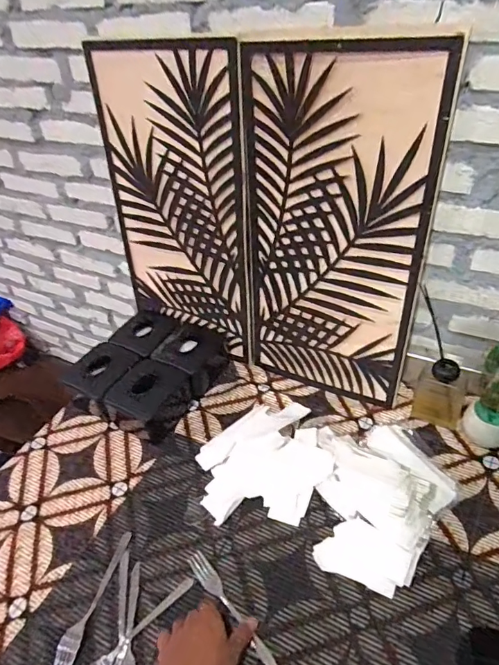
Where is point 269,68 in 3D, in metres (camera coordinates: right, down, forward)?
(0.030, -0.387, 0.661)

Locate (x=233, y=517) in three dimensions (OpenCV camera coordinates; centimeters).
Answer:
(-2.5, 29.7, 72.4)

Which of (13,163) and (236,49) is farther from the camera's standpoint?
(13,163)

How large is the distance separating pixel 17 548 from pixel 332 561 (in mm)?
496

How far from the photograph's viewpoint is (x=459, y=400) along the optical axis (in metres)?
0.80

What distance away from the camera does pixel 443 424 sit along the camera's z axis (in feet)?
2.73

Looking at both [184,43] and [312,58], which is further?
[184,43]

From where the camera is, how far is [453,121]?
0.60m

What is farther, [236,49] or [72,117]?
[72,117]

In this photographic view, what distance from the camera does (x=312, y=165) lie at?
712mm

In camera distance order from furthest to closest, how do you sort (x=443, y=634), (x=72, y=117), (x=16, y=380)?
(x=16, y=380), (x=72, y=117), (x=443, y=634)

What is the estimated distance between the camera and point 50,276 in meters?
1.41

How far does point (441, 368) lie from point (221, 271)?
0.45 meters

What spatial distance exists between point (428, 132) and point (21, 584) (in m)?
0.87

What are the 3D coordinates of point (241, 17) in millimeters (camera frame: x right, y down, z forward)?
(-11, -449, 642)

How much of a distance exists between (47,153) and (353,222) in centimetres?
78.4

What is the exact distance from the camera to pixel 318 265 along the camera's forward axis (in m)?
0.79

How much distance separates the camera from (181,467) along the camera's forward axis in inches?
32.09

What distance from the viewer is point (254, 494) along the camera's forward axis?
2.431 feet

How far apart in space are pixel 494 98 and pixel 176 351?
0.70 metres

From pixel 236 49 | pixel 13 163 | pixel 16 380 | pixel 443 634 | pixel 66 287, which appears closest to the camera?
pixel 443 634

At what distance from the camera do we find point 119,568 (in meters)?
0.68

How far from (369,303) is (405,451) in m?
0.26
